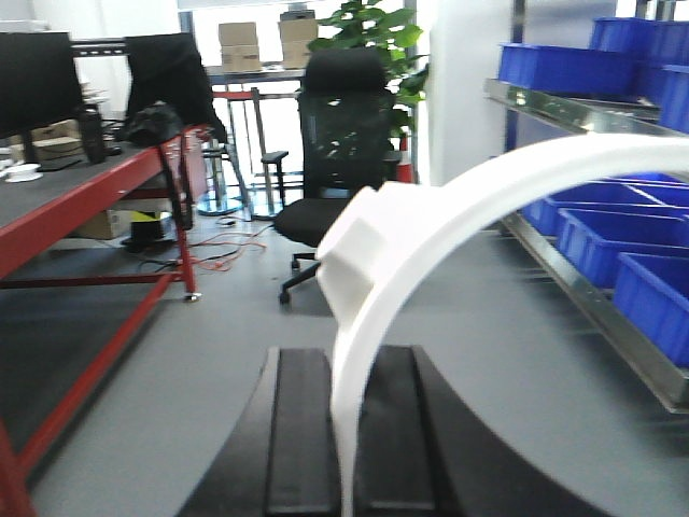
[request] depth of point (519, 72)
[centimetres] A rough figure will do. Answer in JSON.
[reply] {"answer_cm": 215}
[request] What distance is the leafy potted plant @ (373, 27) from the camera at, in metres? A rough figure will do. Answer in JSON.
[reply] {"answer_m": 3.18}
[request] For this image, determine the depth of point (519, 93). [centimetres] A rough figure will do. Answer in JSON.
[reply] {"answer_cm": 217}
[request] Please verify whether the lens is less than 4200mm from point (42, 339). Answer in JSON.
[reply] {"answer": true}
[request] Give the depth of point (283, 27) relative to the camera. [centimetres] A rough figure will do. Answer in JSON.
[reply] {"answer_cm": 318}
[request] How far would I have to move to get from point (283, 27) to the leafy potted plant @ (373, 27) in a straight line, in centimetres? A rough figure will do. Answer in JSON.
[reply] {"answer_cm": 53}
